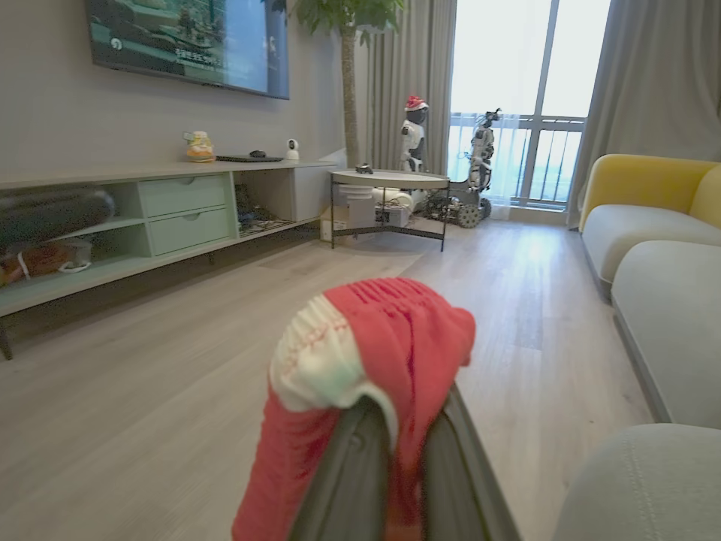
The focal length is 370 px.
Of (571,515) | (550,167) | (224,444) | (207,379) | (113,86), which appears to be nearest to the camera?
(571,515)

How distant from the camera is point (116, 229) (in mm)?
1592

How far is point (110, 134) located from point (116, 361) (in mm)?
1091

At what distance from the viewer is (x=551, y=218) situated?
10.837 ft

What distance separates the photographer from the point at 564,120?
3248 millimetres

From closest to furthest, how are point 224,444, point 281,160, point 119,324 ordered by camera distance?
1. point 224,444
2. point 119,324
3. point 281,160

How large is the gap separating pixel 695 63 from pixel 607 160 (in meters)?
1.15

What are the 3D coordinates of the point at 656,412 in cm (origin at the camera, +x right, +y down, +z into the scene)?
(79.4, 38.5, 91.5)

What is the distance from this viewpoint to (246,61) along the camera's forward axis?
228.9 cm

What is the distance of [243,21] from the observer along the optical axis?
7.370 ft

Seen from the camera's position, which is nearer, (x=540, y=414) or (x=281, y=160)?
(x=540, y=414)

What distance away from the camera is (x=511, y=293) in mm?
1721

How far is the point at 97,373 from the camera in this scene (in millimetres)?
1153

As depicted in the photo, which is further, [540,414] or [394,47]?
[394,47]

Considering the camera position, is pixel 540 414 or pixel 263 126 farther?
pixel 263 126

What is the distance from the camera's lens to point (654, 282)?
1037mm

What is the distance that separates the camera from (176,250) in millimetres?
1657

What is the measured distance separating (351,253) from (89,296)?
1.27 metres

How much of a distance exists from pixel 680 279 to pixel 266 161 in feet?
6.68

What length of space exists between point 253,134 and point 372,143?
4.838ft

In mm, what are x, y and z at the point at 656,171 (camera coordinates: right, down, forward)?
(1896, -635, 2177)

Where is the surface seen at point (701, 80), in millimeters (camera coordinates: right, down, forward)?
(2531, -1427, 2452)

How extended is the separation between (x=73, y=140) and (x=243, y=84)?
3.263 ft
